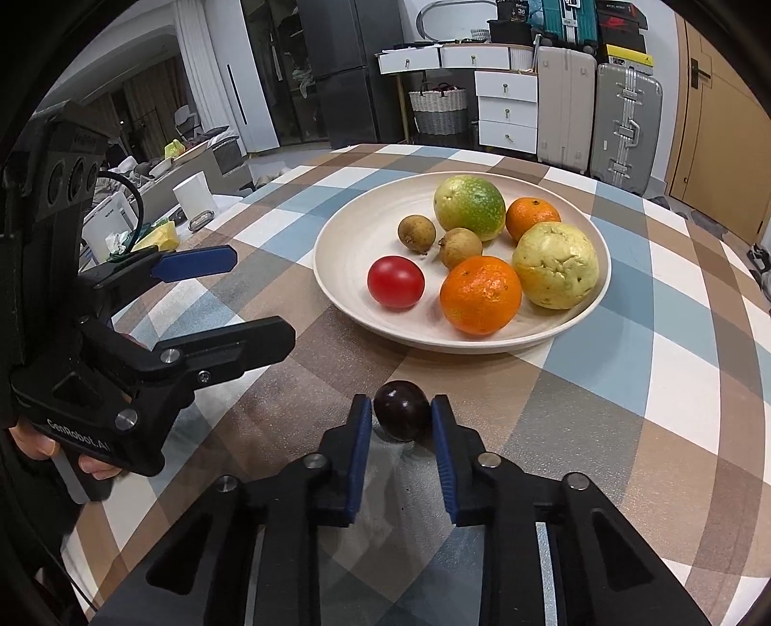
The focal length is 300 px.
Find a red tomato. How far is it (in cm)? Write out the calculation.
Position in the image: (394, 279)
Edges: (367, 276), (424, 288)
Size in pixels = sqrt((424 - 367)**2 + (288 - 276)**2) = 58 px
Actual size ~ 3.1 cm
Distance from the camera = focal length * actual size / size in pixels = 300 * 3.1 / 58 = 16.0 cm
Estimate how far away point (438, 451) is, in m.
0.10
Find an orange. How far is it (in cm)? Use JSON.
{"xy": [480, 296], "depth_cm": 12.9}
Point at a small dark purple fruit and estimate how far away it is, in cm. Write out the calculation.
Position in the image: (403, 409)
Edges: (385, 384), (419, 434)
Size in pixels = sqrt((419 - 385)**2 + (434 - 384)**2) = 60 px
Actual size ~ 2.5 cm
Distance from the camera = focal length * actual size / size in pixels = 300 * 2.5 / 60 = 12.5 cm
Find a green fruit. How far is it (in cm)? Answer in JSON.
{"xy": [467, 201], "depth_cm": 17.0}
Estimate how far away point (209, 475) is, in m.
0.12
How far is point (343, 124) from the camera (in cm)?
180.3
